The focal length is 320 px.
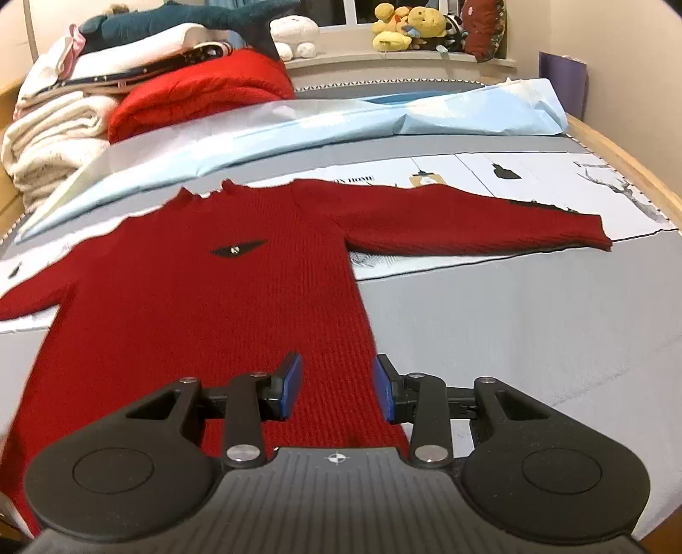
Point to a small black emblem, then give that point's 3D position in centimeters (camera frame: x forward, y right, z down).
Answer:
(236, 249), at (41.9, -14.0, -4.9)

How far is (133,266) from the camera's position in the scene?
0.425m

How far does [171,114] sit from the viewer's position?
708 mm

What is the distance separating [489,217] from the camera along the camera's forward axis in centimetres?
41.8

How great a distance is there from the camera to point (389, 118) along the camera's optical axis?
68.4 cm

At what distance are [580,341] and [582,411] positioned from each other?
86 mm

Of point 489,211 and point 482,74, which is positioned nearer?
point 489,211

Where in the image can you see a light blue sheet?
(341, 123)

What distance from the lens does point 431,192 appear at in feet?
1.533

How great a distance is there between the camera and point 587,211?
430 mm

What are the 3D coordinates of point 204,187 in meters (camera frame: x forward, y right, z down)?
(0.627, -0.292, -0.214)

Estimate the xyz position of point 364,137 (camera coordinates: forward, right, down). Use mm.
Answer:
(690, 60, -348)

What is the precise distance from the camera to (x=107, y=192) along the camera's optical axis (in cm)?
68.5

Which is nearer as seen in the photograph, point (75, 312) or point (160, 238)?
point (75, 312)

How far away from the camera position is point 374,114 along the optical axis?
0.719m

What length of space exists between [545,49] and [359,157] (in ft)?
4.025

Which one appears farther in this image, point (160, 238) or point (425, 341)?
point (160, 238)

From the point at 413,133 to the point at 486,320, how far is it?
0.545 meters

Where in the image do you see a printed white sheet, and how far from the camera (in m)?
(533, 170), 0.536 m

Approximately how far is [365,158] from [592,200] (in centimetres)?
47.1
